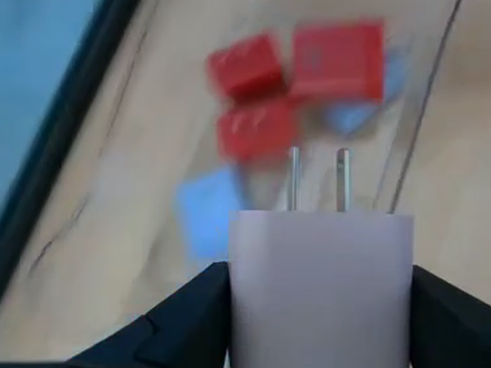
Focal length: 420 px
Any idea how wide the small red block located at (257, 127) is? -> Best guess: 0.032 m.
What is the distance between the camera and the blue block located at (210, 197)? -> The camera is 0.282 m from the blue block located at (210, 197).
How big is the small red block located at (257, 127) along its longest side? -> I'd guess 0.047 m.
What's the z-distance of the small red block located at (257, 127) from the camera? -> 0.254 m from the camera.
